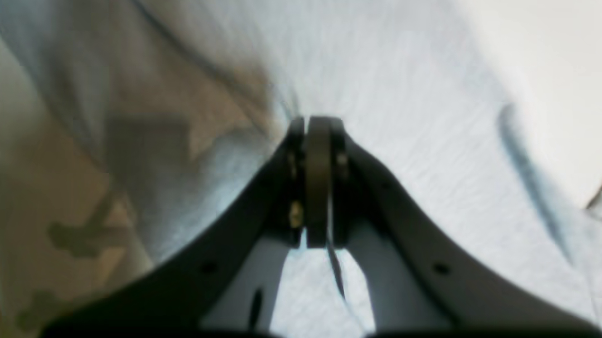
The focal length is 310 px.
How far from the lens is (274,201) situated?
7.9 cm

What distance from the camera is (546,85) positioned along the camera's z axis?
0.206m

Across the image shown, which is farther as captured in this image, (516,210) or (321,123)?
(516,210)

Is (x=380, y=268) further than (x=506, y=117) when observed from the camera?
No

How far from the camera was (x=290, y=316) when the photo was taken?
20.8 cm

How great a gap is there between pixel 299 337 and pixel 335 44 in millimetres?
197

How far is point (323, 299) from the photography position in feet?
0.687

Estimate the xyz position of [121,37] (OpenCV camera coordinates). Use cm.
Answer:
(-10.9, -8.1, 19.3)

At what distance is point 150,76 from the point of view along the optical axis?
0.642 feet

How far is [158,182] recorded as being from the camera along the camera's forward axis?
0.658 ft

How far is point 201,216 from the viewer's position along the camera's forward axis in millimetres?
201

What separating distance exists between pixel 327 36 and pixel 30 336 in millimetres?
267

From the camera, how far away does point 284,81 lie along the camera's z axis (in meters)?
0.199

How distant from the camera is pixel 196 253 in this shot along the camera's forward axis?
6.4cm

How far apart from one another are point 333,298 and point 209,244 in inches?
6.52

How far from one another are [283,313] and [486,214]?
0.159 m

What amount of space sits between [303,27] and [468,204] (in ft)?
0.550

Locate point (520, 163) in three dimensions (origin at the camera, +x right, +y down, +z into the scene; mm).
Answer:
(160, -4, 210)

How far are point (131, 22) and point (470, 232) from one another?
264 millimetres

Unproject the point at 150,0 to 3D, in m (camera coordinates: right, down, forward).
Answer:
(-0.092, -0.104, 0.193)
